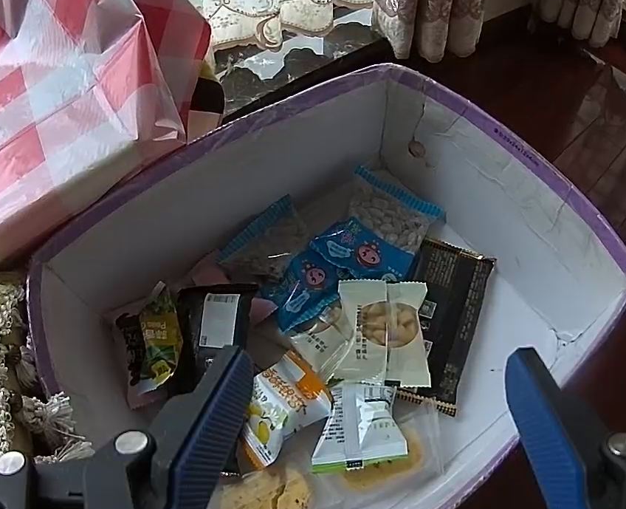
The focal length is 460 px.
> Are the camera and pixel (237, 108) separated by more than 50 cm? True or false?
true
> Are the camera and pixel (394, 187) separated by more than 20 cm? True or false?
true
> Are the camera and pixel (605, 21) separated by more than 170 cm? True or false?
false
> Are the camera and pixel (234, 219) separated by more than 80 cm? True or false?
false
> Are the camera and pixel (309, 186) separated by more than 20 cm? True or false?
true
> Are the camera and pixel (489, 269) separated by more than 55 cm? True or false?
false
